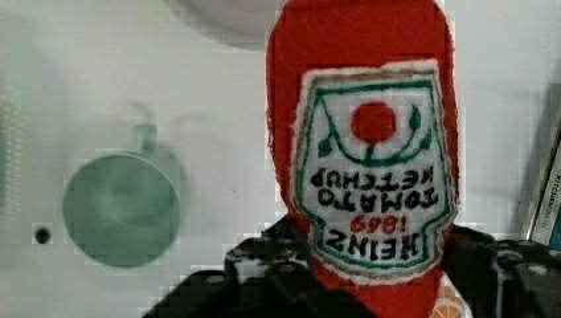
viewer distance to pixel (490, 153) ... 461 millimetres
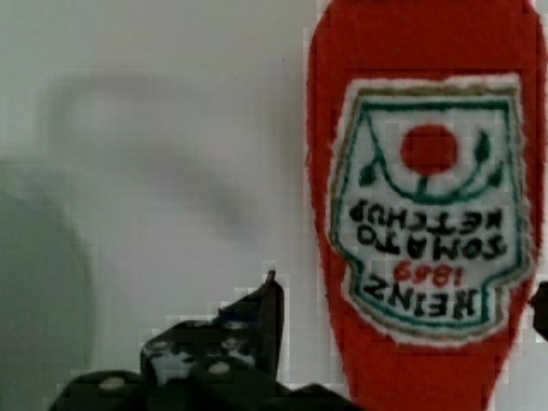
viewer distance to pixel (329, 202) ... 153 millimetres
